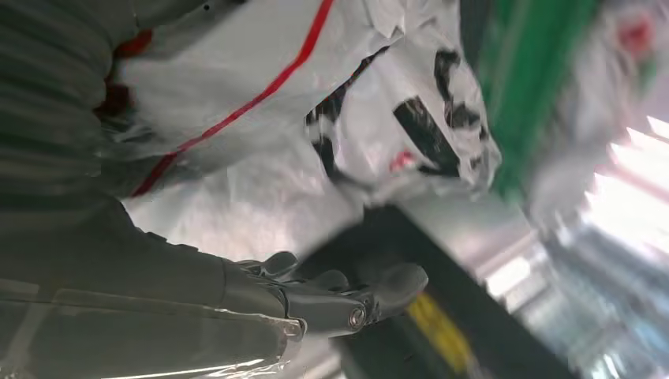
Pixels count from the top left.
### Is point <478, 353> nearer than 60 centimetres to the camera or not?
yes

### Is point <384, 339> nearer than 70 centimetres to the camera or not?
yes

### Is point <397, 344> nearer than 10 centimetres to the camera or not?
no

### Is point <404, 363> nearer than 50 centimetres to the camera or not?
yes

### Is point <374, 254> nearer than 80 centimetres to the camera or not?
yes

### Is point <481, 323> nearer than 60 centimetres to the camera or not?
yes

